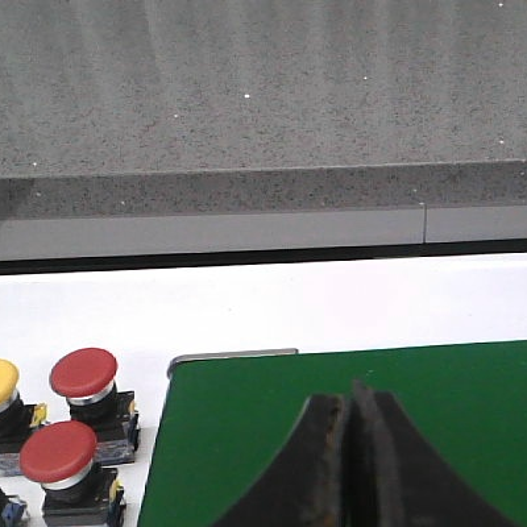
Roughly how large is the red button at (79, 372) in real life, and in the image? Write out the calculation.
Real span ≈ 3.7 cm
Opposite edges: (52, 372), (115, 372)
Span in the image = 115 - 52 = 63 px
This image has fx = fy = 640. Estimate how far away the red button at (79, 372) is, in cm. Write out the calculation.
Depth = focal length * real span / span in the image = 640 * 3.7 / 63 = 37.6 cm
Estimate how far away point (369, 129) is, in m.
0.578
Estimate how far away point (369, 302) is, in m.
0.540
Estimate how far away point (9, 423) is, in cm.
39.2
